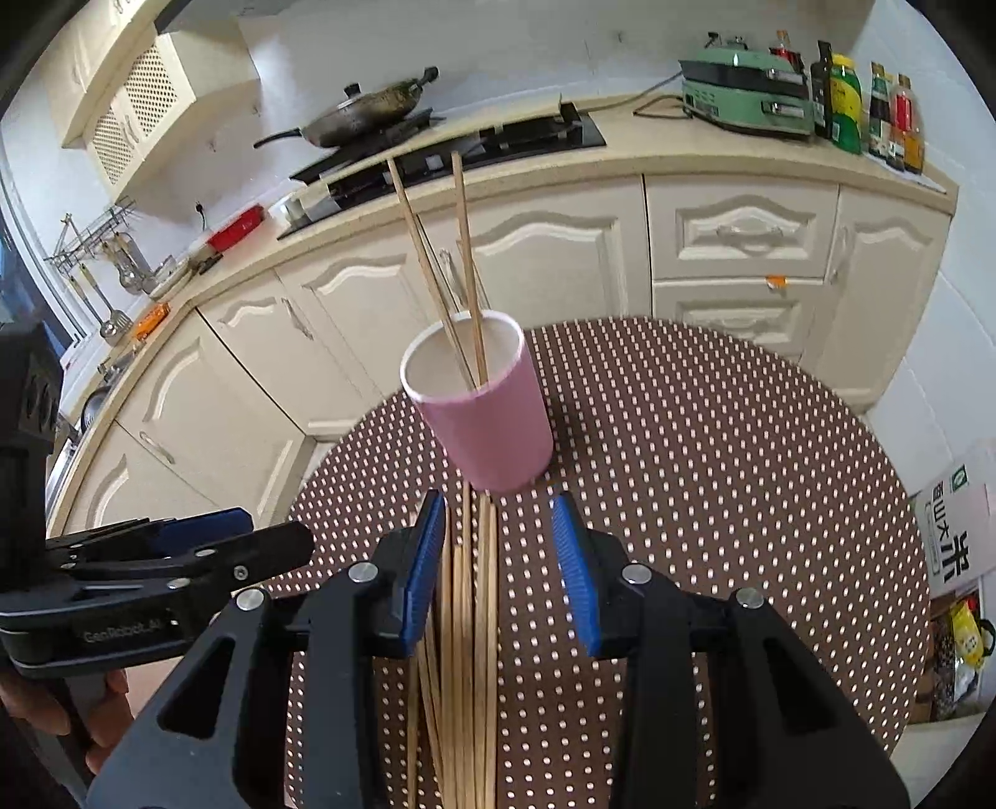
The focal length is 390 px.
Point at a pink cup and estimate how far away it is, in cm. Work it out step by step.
Position in the image: (492, 430)
Edges: (424, 420), (539, 387)
Apparent size = sqrt((539 - 424)^2 + (420 - 387)^2) = 120 px
Actual size: about 7.3 cm
Distance from the camera = focal length * actual size / apparent size = 390 * 7.3 / 120 = 23.7 cm
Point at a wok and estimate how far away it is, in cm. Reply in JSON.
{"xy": [365, 113], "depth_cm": 62.4}
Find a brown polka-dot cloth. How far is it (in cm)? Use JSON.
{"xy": [731, 473], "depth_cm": 23.6}
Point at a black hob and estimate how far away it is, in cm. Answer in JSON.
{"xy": [572, 130], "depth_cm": 64.5}
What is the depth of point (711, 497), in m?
0.230
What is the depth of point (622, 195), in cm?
54.0
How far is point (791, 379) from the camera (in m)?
0.264
